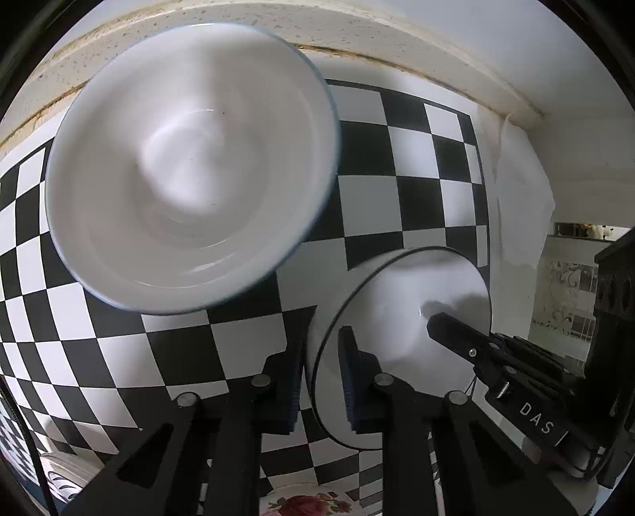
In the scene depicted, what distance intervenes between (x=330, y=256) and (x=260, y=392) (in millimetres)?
94

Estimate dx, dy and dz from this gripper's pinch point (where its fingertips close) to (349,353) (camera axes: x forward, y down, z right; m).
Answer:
(-0.037, -0.002, 0.012)

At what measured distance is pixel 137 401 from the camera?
0.384ft

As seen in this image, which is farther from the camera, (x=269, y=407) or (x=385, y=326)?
(x=385, y=326)

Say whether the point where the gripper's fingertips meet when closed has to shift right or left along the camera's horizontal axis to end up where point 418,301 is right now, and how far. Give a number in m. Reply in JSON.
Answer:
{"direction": "right", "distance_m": 0.060}

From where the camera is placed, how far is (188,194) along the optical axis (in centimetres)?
11.6

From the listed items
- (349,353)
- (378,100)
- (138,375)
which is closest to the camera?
(349,353)

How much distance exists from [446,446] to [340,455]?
0.553 ft

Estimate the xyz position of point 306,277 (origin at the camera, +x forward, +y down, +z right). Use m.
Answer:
(0.144, 0.004, -0.008)

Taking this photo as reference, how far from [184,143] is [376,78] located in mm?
146

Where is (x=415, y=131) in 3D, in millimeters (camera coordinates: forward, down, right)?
(157, -107, 73)

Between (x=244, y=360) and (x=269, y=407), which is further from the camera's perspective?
(x=244, y=360)

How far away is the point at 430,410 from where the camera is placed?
0.064 meters

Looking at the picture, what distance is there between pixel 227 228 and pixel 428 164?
15.1cm

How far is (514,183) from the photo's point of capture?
192 millimetres

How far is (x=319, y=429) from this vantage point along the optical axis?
0.160 metres

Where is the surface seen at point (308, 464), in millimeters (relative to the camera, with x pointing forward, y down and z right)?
(163, 170, -11)

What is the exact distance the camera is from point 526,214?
0.204 meters

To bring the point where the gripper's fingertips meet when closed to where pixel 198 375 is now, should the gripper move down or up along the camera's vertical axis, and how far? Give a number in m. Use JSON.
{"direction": "down", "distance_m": 0.032}

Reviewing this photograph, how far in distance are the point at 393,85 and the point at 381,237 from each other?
127 millimetres

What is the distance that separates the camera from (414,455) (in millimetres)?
43

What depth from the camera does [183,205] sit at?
0.380ft

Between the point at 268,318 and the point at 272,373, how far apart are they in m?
0.059

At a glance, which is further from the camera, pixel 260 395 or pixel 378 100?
pixel 378 100

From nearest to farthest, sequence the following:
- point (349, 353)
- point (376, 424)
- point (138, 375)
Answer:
point (376, 424) → point (349, 353) → point (138, 375)

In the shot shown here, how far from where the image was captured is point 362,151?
14.5 centimetres

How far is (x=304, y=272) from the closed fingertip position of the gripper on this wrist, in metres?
0.037
